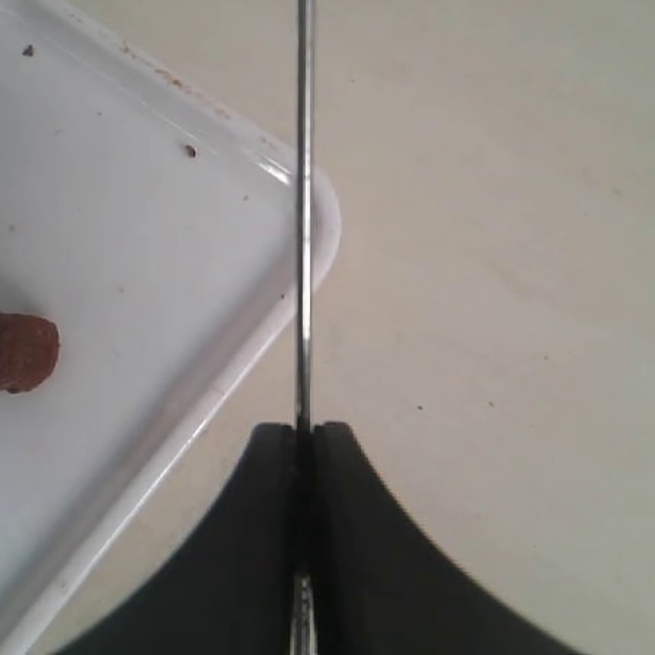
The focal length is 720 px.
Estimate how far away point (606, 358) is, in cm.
21.3
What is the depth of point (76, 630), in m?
0.206
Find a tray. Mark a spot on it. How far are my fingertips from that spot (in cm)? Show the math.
Where the fingertips would meet: at (305, 478), depth ≈ 12.0 cm
Tray: at (15, 171), depth ≈ 25.7 cm
Forward = object depth − fingertip depth = 25.7 − 12.0 = 13.7 cm
Right of the fingertips ≈ -10.2 cm
Down from the fingertips ≈ -7.1 cm
Straight-line distance = √(forward² + right² + down²) = √(13.7² + (-10.2)² + (-7.1)²) = 18.5 cm
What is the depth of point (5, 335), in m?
0.212
